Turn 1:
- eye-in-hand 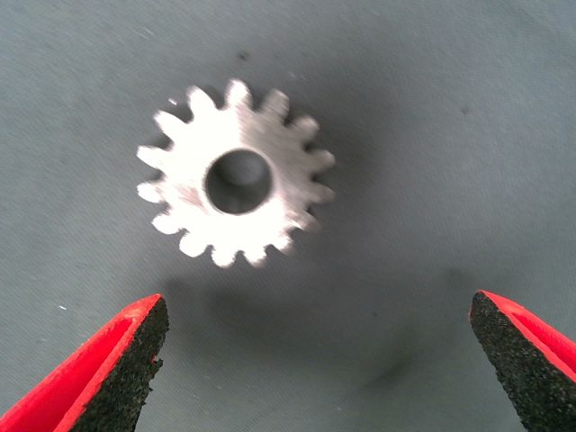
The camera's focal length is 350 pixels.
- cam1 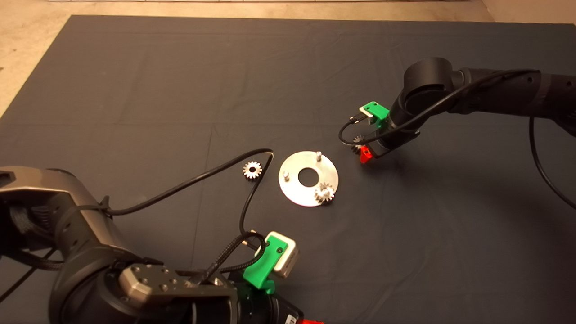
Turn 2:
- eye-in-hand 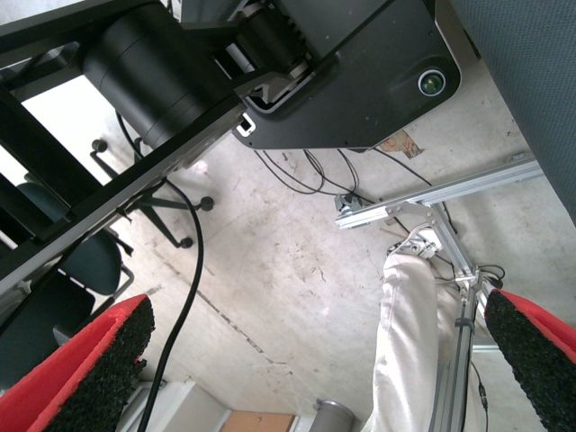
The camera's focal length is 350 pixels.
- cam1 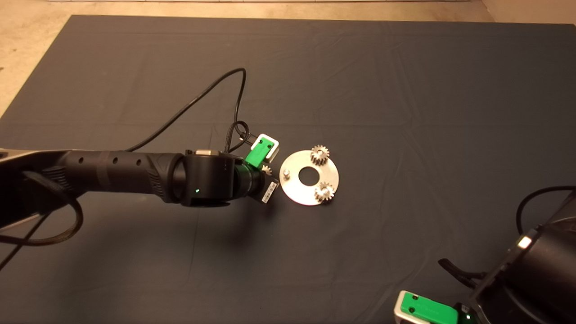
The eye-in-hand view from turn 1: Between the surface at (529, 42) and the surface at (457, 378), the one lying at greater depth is the surface at (457, 378).
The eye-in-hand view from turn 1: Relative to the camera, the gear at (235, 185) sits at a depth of 10.3 centimeters.
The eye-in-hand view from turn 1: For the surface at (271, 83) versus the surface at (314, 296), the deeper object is the surface at (314, 296).
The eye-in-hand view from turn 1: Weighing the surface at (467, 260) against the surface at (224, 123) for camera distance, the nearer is the surface at (224, 123).
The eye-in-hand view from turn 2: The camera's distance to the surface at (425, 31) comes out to 68.7 centimeters.
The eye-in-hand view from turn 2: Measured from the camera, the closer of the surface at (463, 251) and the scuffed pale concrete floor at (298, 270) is the surface at (463, 251).
